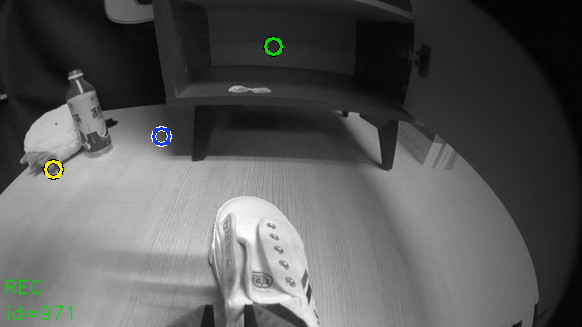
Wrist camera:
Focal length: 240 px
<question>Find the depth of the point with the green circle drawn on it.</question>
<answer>52.1 centimeters</answer>
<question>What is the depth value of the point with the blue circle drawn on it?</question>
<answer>44.4 centimeters</answer>
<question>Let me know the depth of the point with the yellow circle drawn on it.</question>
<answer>32.3 centimeters</answer>
